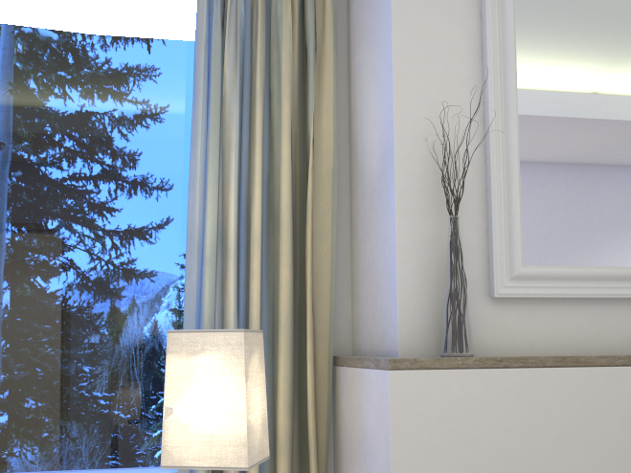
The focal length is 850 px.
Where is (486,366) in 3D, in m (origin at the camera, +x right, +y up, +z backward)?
(0.41, -0.31, -2.04)

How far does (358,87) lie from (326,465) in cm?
108

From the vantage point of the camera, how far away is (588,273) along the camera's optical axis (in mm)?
2211

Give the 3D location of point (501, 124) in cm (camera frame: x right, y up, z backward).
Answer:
(48, 28, -221)

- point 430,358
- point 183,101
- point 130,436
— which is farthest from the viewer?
point 183,101

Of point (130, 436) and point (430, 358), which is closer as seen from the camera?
point (430, 358)

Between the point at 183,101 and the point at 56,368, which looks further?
the point at 183,101

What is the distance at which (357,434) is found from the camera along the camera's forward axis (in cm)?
220

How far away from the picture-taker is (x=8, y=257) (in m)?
2.33

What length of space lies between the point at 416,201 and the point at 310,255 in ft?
1.21

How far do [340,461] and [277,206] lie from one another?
0.73 meters

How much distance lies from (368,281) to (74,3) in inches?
46.0

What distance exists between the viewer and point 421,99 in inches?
86.4

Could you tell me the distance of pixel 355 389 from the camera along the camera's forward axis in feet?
7.29

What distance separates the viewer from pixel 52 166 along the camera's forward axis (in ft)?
7.85

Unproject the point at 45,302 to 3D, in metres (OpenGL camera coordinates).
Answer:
(-0.75, -0.18, -2.34)

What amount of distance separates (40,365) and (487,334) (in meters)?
1.21

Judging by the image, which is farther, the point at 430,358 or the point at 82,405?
the point at 82,405

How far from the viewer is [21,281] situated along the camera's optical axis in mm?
2330

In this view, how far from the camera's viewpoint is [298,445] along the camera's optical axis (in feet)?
7.67

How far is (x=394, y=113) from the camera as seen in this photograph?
217cm

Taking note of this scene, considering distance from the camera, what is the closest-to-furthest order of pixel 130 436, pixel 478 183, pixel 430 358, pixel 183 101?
pixel 430 358 → pixel 478 183 → pixel 130 436 → pixel 183 101

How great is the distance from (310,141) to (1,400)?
1.12 meters
